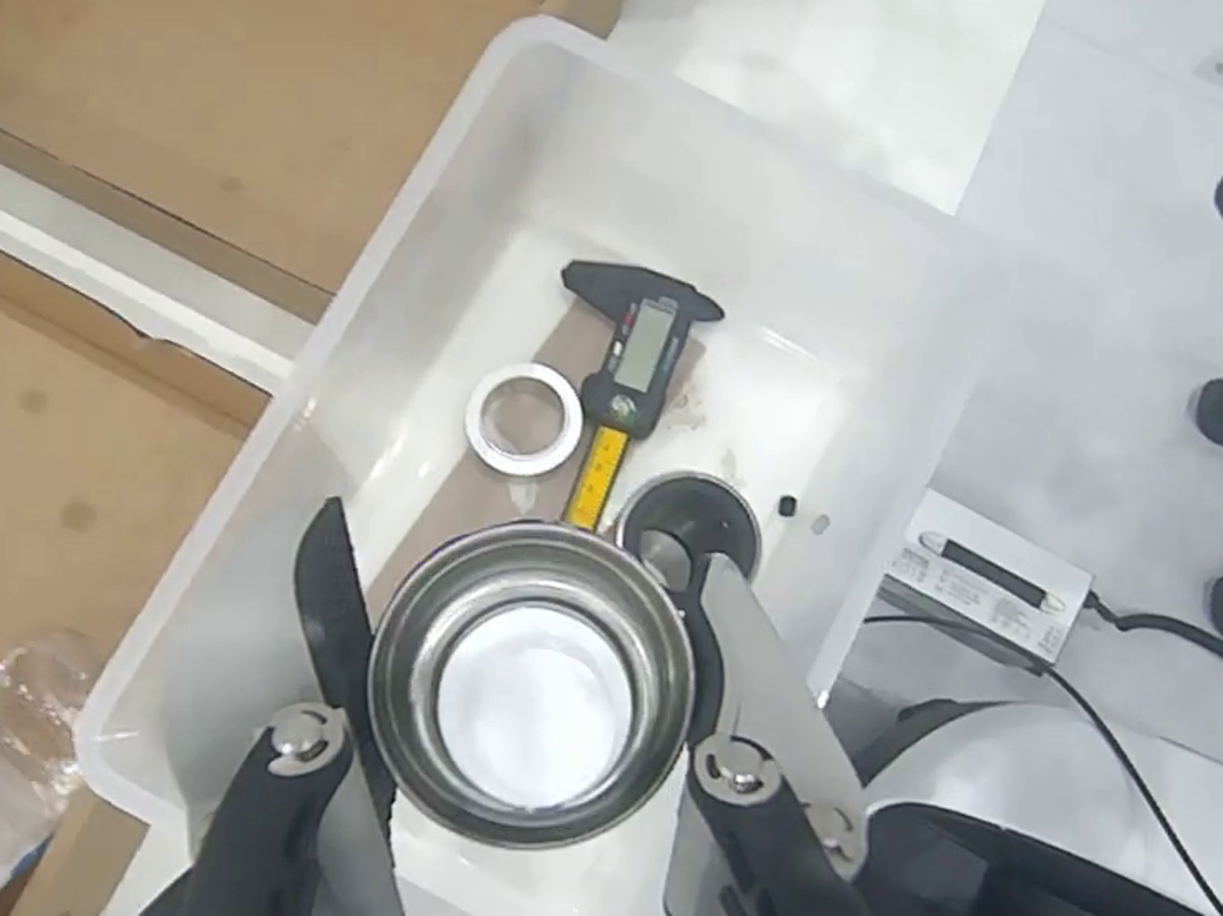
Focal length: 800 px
Does the steel sleeve measure less than 70 mm from side to side?
Yes.
Which one is more in the foreground, the dark cylindrical bearing or the caliper?
The dark cylindrical bearing.
